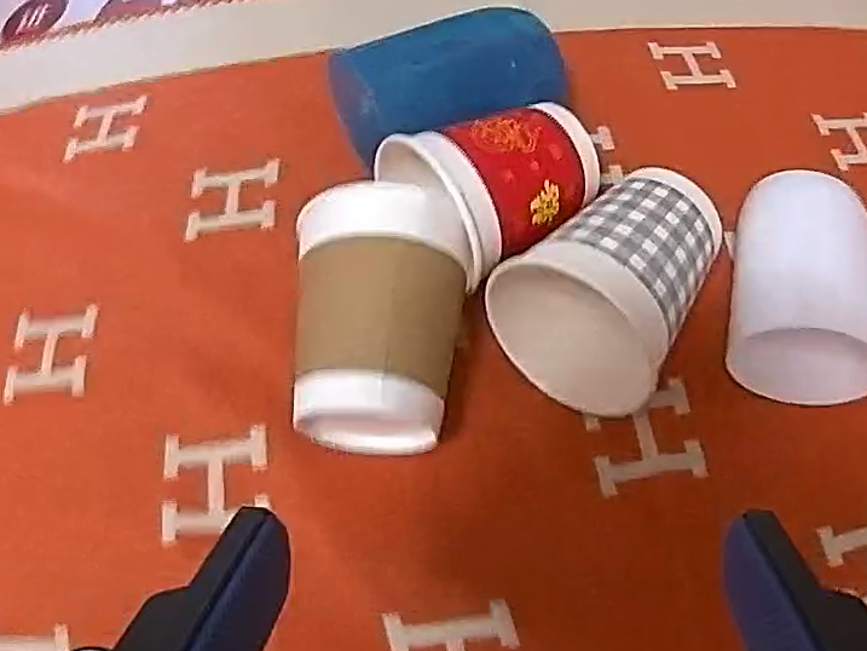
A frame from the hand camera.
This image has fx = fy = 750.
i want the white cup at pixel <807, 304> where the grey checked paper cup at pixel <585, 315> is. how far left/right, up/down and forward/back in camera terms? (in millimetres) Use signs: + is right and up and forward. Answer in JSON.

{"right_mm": -86, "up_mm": -4, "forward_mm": 2}

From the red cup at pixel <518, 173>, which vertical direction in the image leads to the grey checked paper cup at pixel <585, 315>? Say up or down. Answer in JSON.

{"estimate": "down"}

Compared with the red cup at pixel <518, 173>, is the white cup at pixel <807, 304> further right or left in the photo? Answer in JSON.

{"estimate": "right"}

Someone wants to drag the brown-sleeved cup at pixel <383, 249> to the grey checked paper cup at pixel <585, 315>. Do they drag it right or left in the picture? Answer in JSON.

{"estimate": "right"}

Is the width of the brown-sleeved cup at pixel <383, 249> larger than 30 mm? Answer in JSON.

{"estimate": true}

